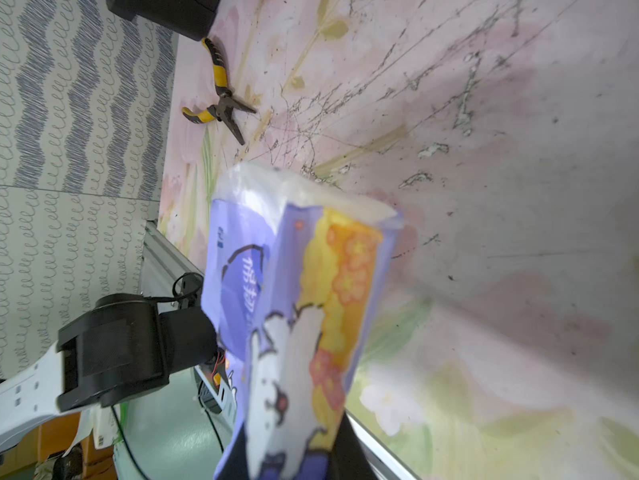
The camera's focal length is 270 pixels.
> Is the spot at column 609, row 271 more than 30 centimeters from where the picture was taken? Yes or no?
No.
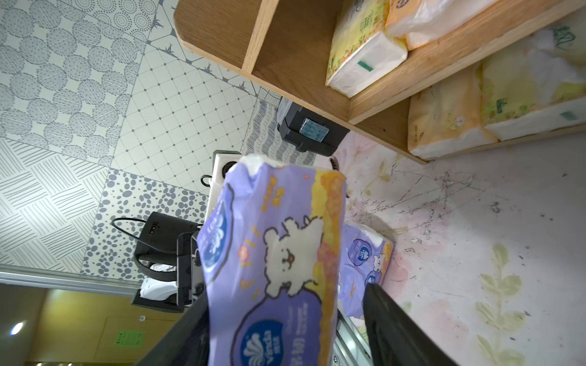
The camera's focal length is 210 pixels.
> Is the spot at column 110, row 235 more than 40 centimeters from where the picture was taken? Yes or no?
Yes.
